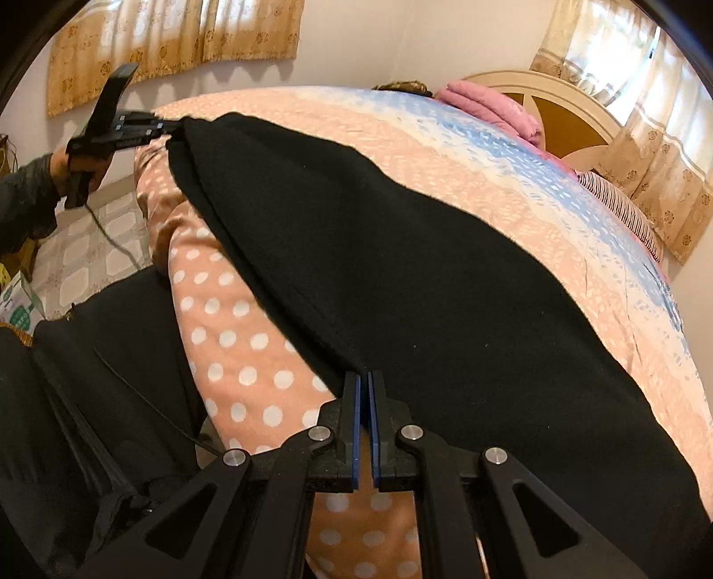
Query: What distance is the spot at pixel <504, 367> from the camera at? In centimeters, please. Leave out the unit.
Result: 13.3
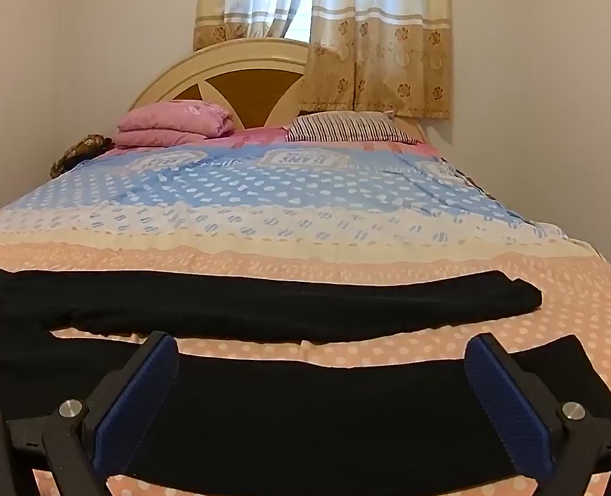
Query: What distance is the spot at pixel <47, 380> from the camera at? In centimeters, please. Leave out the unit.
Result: 27.0
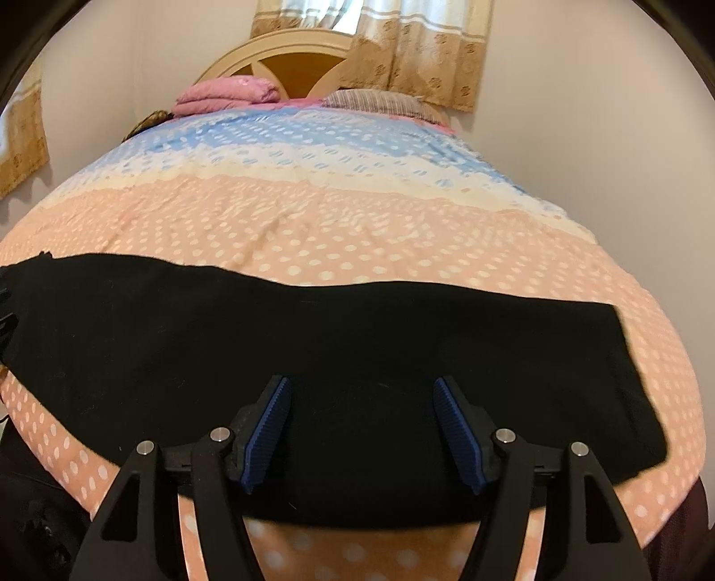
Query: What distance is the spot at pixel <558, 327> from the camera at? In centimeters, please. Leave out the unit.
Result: 15.0
